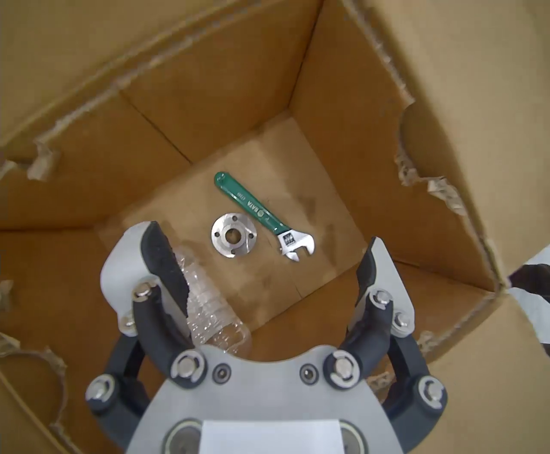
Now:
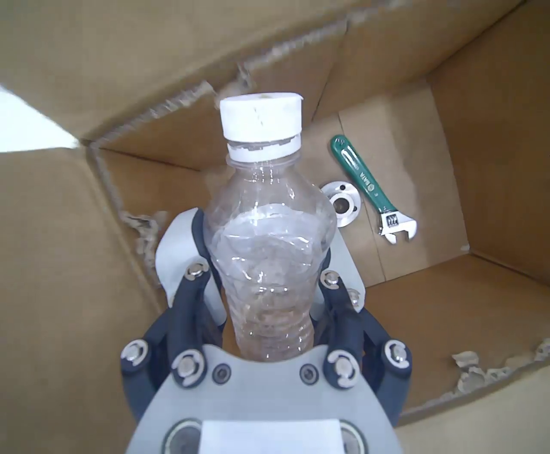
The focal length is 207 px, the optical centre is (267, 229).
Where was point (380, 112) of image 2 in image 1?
[254, 145]
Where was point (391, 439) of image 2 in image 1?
on the gripper
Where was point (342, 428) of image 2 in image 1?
on the gripper
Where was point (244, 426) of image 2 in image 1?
on the gripper
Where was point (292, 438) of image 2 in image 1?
on the gripper
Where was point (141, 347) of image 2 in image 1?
on the gripper
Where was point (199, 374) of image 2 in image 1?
on the gripper
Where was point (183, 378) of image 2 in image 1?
on the gripper
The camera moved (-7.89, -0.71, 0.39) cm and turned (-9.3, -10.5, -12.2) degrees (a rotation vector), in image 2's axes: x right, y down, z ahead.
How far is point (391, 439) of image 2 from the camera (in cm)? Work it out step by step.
Same point in image 1: it moves with the camera, so can't triangulate
Estimated depth: about 4.9 cm
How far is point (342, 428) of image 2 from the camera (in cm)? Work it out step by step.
Same point in image 1: it moves with the camera, so can't triangulate
Estimated depth: about 5.1 cm
